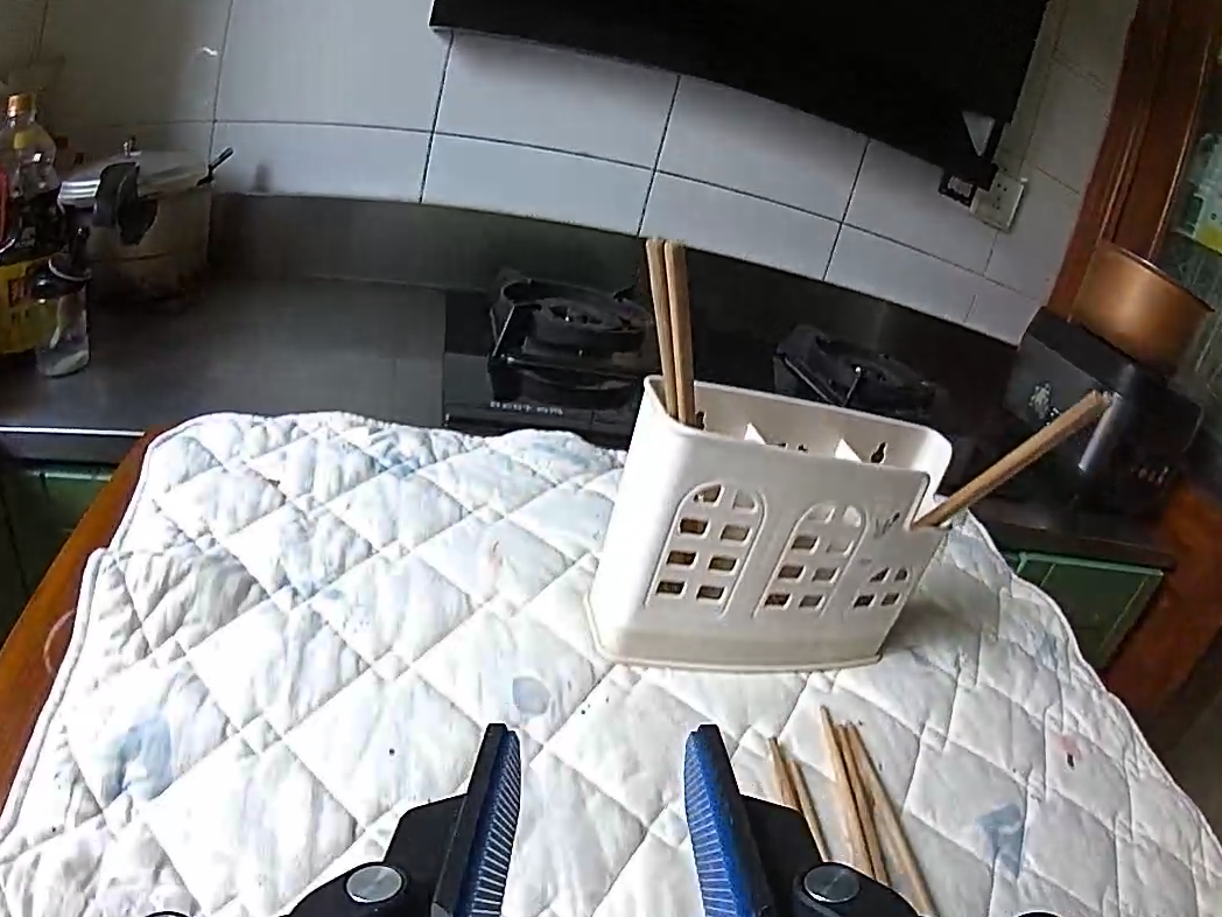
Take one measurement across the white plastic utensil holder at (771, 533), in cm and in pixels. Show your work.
Real size ~ 15.7 cm
Edges: (746, 670), (797, 400)
Apparent size = sqrt((797 - 746)**2 + (670 - 400)**2) = 275 px
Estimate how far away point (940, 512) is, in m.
0.371
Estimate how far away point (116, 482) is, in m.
0.434
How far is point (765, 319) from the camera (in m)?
1.112
